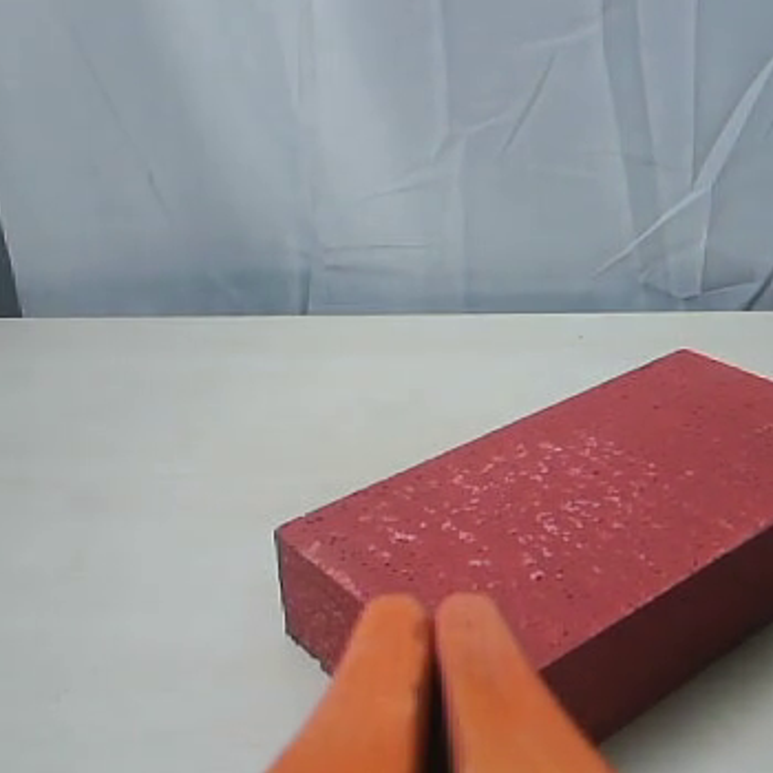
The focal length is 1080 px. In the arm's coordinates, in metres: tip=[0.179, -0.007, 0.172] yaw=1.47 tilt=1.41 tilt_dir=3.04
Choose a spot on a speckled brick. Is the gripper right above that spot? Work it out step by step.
Speckled brick: at (657, 513)
Where the gripper would land: below the picture
Error right in the picture ≈ 0.088 m
Error up in the picture ≈ 0.240 m
Picture right, in the arm's axes = (cos(yaw), sin(yaw)) = (cos(1.47), sin(1.47)) = (0.101, 0.995)
Picture up, in the arm's axes = (-sin(yaw), cos(yaw)) = (-0.995, 0.101)
Move = error right * picture right + error up * picture up = 0.088 * (0.101, 0.995) + 0.240 * (-0.995, 0.101) = (-0.230, 0.112) m
Target = tip + move = (0.179, -0.007) + (-0.230, 0.112) = (-0.051, 0.105) m
Length of the move = sqrt((-0.230)^2 + 0.112^2) = 0.256 m
Lined up (within 0.02 m)? 0.256 >= 0.02, so no
